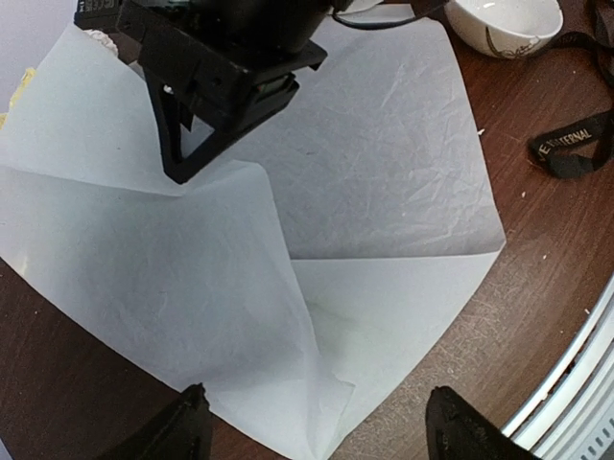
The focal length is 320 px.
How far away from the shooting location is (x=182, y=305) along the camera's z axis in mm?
241

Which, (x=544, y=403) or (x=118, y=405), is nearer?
(x=544, y=403)

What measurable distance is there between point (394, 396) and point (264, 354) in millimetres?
106

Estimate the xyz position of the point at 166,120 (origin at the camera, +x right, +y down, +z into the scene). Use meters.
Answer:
(-0.077, -0.062, 0.148)

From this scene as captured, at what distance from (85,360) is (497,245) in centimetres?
40.4

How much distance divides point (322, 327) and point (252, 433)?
10.9 centimetres

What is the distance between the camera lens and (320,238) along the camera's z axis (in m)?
0.248

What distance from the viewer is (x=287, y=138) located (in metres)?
0.263

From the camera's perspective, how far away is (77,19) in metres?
0.113

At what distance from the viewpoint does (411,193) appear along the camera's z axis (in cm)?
24.3

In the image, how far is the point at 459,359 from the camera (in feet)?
0.724

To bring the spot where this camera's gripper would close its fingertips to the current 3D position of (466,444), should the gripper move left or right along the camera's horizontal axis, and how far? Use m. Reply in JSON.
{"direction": "right", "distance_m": 0.037}

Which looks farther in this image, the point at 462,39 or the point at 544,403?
the point at 462,39

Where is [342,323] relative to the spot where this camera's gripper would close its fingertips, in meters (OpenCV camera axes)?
(0.019, 0.010, 0.142)

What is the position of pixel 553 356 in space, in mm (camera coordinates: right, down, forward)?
(200, 98, 208)

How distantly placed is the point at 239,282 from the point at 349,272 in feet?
0.277

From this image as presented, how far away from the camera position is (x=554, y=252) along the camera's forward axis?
8.66 inches

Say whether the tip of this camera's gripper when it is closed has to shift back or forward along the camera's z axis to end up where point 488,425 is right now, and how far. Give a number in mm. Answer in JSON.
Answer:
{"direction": "back", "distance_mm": 28}

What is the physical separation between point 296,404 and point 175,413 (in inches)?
7.03

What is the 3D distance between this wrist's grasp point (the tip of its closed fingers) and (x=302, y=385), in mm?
150

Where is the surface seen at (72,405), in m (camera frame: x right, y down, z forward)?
(-0.272, 0.187, 0.258)

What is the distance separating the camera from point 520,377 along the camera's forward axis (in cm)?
21.0

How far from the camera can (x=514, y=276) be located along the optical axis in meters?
0.223

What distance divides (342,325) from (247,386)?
9.0 cm
